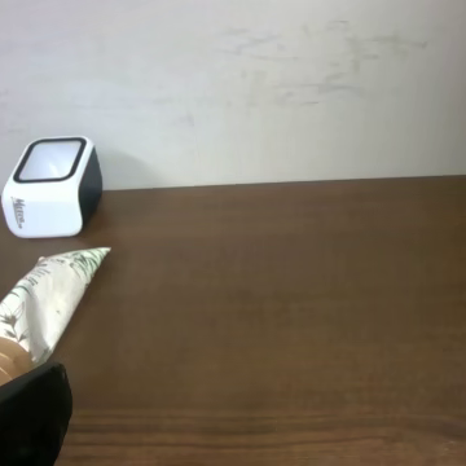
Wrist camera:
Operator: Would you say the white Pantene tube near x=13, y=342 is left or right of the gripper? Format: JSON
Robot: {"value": "left"}
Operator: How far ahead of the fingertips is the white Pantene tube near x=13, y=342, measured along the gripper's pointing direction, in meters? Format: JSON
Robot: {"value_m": 0.165}
